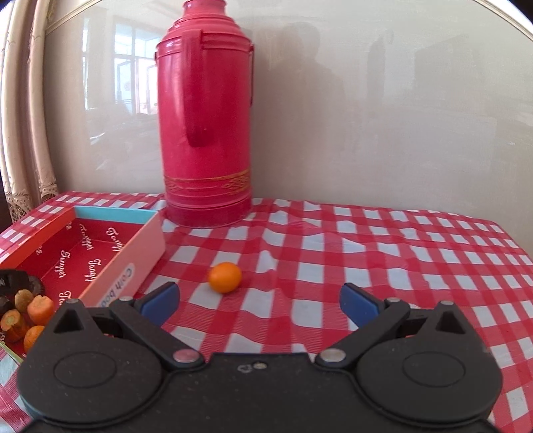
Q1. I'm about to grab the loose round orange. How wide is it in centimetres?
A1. 3.6 cm

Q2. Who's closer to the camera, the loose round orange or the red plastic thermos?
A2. the loose round orange

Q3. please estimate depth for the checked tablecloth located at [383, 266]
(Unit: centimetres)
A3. 28.2 cm

